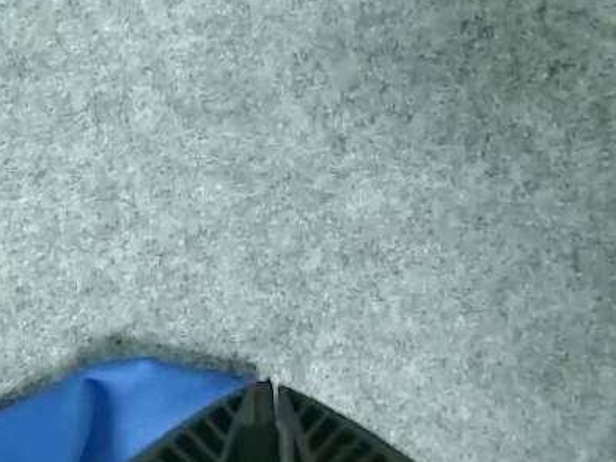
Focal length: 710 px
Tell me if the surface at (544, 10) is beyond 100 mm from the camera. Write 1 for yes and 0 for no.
1
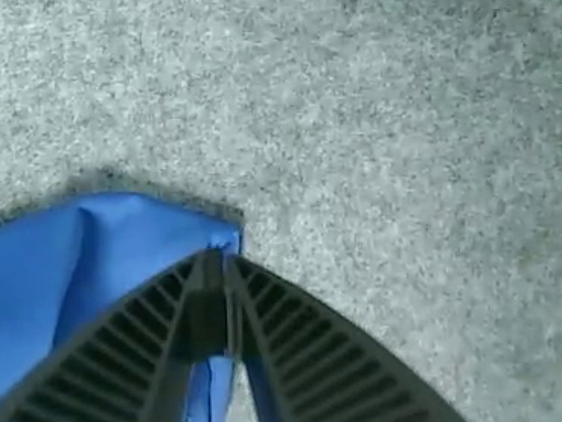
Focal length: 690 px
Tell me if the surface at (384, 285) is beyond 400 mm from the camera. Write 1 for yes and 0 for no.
0
